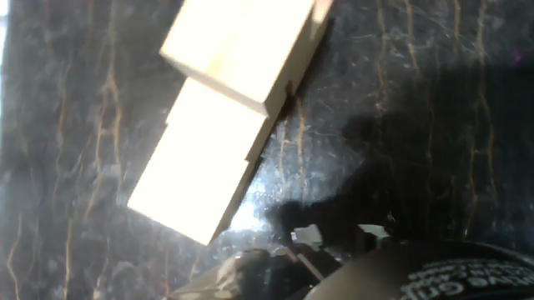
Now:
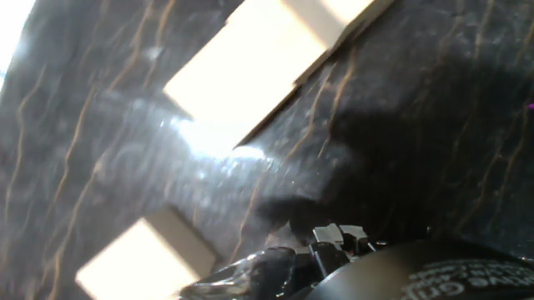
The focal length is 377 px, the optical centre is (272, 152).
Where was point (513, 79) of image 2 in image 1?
[460, 74]
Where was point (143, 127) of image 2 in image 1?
[128, 240]
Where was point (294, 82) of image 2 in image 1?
[246, 158]
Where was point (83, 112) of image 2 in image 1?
[68, 245]
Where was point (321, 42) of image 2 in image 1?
[259, 112]
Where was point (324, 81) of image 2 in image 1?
[282, 138]
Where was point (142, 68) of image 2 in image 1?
[110, 186]
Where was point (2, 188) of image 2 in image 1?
out of view
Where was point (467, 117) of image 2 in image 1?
[430, 125]
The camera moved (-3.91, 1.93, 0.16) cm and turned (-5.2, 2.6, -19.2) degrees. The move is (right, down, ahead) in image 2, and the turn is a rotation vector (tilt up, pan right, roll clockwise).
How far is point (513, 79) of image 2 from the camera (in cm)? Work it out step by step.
Same point in image 1: (460, 74)
Lens distortion: small
With the camera's turn undone = (460, 74) rotated by (5.2, -2.6, 19.2) degrees = (463, 104)
Parallax in x = 463 - 513 = -50 px
Pixels from centre = 463 - 272 = 191 px
Depth = (focal length * move right - pixels from centre * move ahead) / parallax = (377 * (-3.91) - 191 * 0.16) / (-50) = (-1474.07 - 30.56) / (-50) = -1504.63 / (-50) = 30.1 cm
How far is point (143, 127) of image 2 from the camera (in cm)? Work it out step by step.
Same point in image 1: (128, 240)
Lens distortion: small
With the camera's turn undone = (128, 240) rotated by (5.2, -2.6, 19.2) degrees = (94, 151)
Parallax in x = 94 - 143 = -49 px
Pixels from centre = 94 - 272 = -178 px
Depth = (focal length * move right - pixels from centre * move ahead) / parallax = (377 * (-3.91) - (-178) * 0.16) / (-49) = (-1474.07 - (-28.48)) / (-49) = -1445.59 / (-49) = 29.5 cm
